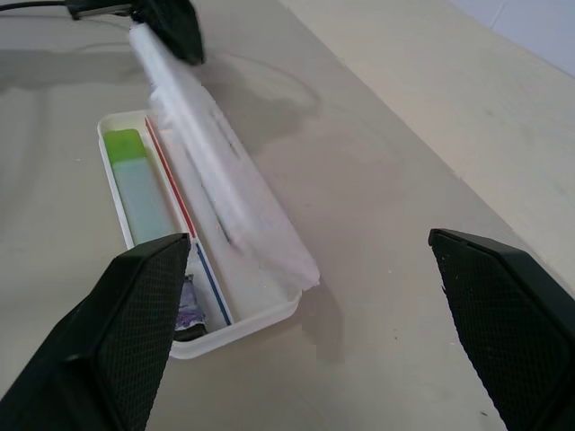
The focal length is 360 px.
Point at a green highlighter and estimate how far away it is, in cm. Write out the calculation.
Pixel: (145, 206)
Endpoints: (118, 189), (155, 177)
Apparent size = √((155 − 118)² + (189 − 177)²) = 39 px
Physical size ≈ 2.7 cm
Depth = focal length × physical size ÷ apparent size = 360 × 2.7 ÷ 39 = 24.9 cm
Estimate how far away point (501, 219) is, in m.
0.289
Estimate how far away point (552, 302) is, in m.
0.061
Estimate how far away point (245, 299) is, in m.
0.211
